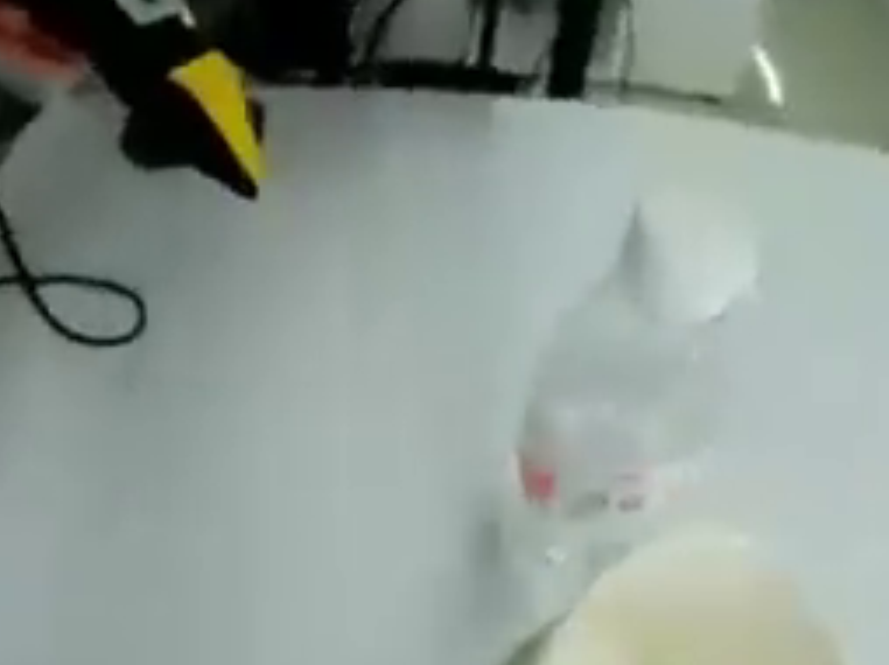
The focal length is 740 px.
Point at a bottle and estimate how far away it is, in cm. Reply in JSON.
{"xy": [628, 383], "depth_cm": 19.4}
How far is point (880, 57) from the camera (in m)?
2.519
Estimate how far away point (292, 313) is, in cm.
36.6
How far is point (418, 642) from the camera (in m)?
0.273
